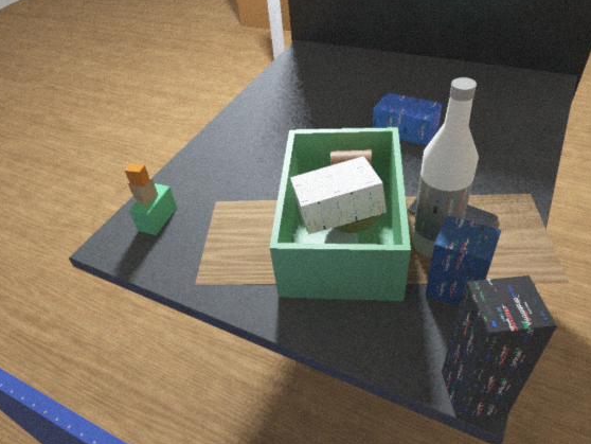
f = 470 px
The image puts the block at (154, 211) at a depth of 0.88 m.
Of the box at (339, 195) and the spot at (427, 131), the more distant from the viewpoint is the spot at (427, 131).
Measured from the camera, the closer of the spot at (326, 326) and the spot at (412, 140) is the spot at (326, 326).
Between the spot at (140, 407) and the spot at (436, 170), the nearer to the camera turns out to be the spot at (436, 170).
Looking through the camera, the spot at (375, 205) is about 0.73 m away.
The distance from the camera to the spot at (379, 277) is 0.72 m.
